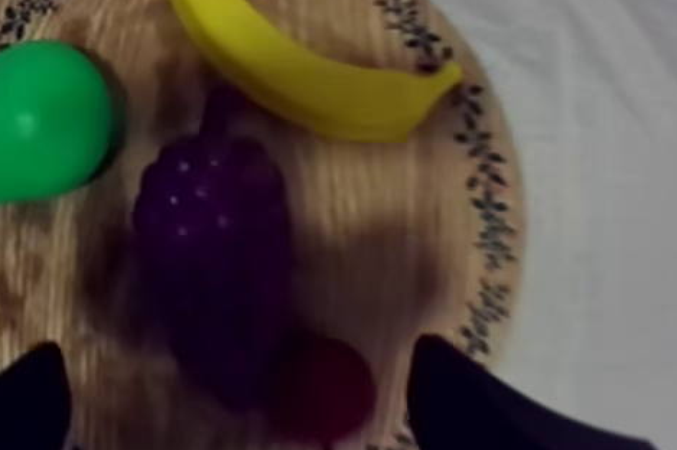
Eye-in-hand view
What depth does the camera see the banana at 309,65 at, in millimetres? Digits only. 224
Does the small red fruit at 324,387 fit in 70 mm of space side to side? yes
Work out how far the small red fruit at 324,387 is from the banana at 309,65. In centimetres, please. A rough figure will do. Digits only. 13
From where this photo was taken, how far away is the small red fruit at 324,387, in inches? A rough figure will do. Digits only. 8
